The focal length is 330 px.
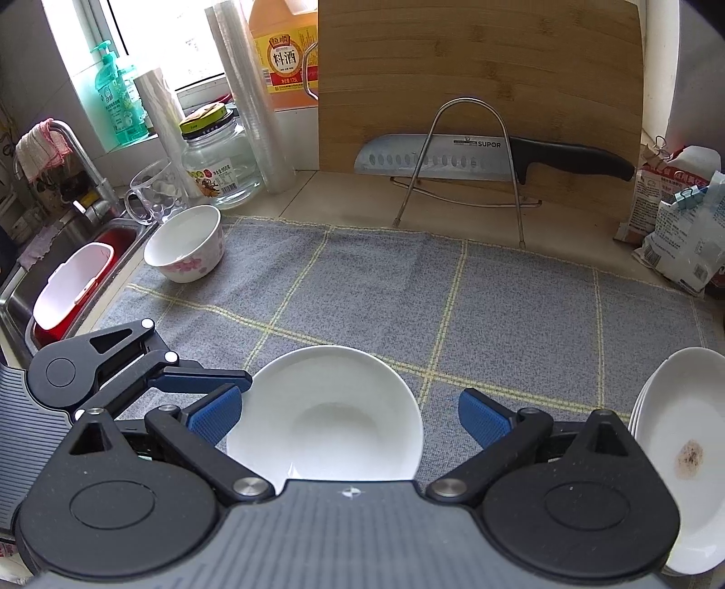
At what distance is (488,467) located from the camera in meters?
0.06

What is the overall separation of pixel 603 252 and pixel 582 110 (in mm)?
159

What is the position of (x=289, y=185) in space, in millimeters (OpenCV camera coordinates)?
(-90, -184, 468)

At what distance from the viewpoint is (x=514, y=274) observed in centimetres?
30.0

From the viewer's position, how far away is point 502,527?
4.2 cm

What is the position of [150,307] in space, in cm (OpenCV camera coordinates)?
(-24.8, -0.3, 36.6)

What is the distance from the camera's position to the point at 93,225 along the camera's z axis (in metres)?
0.54

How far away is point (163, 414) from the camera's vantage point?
0.08 meters

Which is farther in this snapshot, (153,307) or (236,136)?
(236,136)

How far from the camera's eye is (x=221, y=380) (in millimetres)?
175

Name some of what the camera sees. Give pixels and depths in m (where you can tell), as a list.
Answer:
- bamboo board (476, 68): 0.248 m
- small flowered bowl (186, 249)
- wire rack (461, 153)
- glass mug (153, 194)
- jar (217, 167): 0.413 m
- plain white bowl (326, 421)

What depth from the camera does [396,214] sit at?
15.20 inches

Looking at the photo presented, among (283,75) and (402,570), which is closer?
(402,570)

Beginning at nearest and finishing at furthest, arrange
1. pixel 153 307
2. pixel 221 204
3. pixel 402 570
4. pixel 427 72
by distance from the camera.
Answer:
pixel 402 570 → pixel 427 72 → pixel 153 307 → pixel 221 204

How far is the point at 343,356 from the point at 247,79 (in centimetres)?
37.1

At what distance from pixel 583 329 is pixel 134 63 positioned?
94.5 cm

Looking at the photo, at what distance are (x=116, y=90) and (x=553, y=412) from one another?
0.92 metres

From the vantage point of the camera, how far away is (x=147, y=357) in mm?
158
